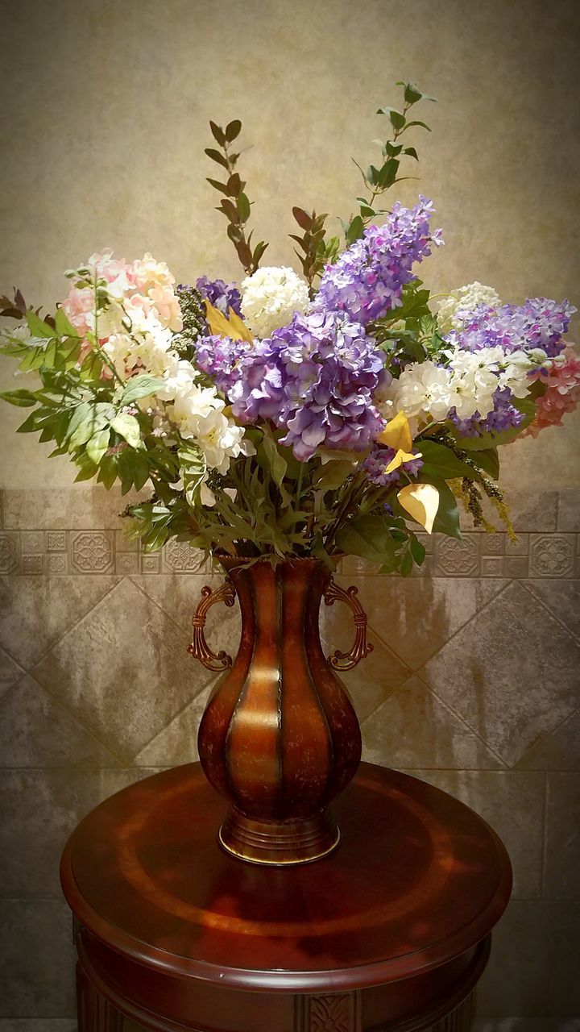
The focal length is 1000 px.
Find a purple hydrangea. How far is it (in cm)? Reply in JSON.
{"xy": [304, 382], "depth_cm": 104.8}
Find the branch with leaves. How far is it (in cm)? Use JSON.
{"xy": [390, 162], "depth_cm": 124.7}
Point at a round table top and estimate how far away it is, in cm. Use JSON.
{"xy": [287, 913], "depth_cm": 117.3}
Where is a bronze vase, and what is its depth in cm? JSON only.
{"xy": [279, 711], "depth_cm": 123.6}
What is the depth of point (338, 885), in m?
1.228
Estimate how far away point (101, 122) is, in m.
1.755
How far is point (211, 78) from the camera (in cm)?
173.9
